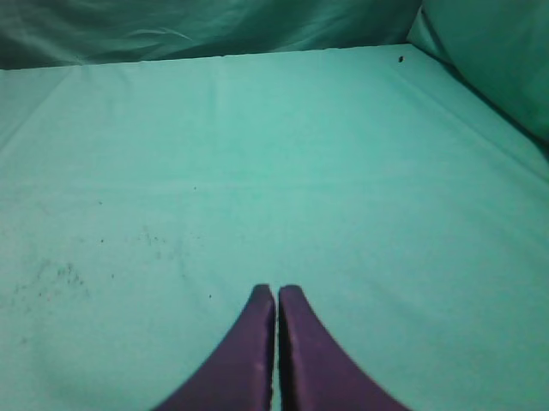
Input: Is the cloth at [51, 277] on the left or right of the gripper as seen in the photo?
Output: left
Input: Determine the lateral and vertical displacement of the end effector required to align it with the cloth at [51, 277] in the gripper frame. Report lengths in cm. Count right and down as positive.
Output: -16.4, 12.0
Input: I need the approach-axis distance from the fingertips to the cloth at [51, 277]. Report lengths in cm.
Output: 16.9
